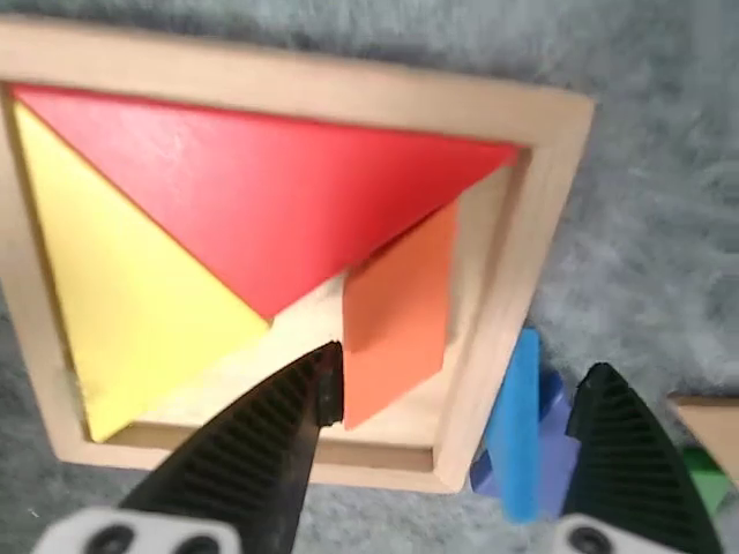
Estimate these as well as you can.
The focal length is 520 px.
From the camera, how far is pixel column 177, row 263?
~123 millimeters

From the camera, how far is pixel column 448, row 522?
~186 millimeters

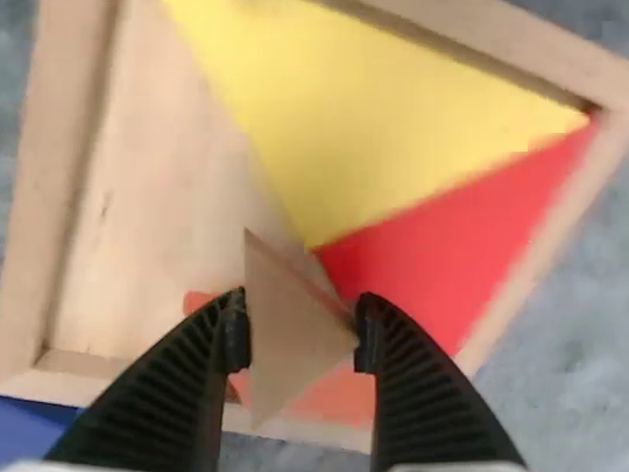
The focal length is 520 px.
From the camera, how far is pixel column 40, row 471?
~74 millimeters

From the camera, how far is pixel column 573, row 94?
~123 millimeters

